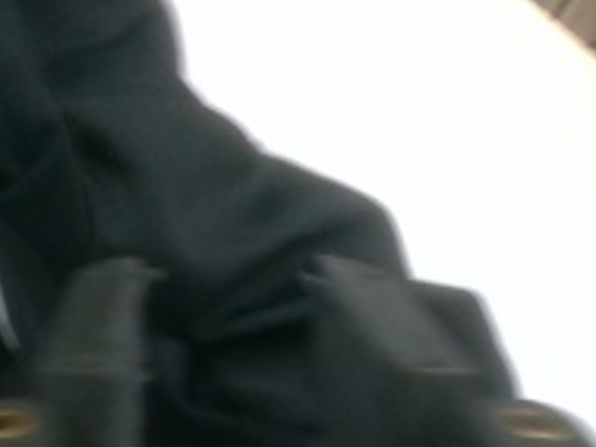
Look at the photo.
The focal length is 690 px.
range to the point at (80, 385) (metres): 0.07
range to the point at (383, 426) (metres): 0.08
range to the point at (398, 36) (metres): 0.39
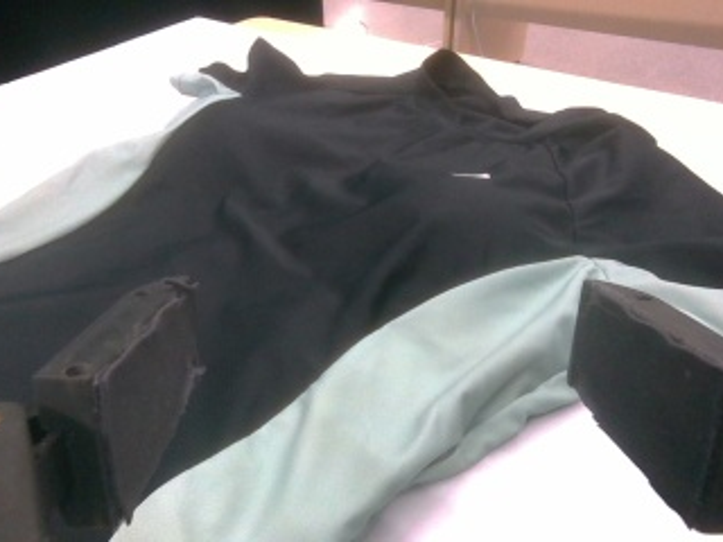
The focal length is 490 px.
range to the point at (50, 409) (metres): 0.06
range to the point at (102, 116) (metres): 0.41
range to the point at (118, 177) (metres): 0.29
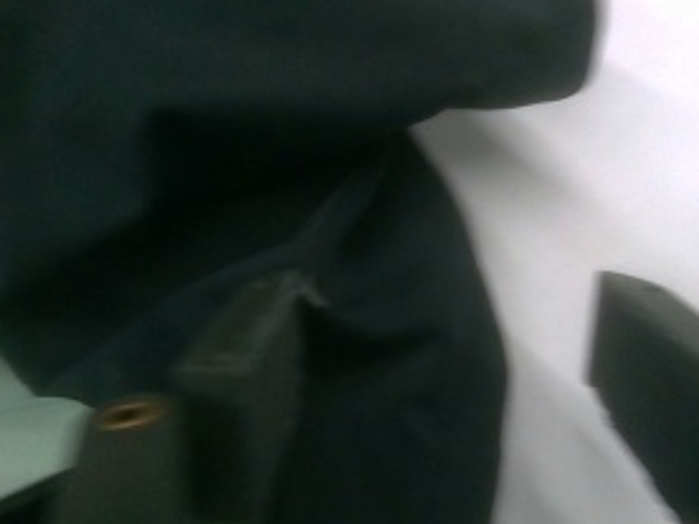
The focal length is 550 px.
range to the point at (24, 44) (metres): 0.10
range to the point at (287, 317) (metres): 0.08
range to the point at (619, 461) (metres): 0.10
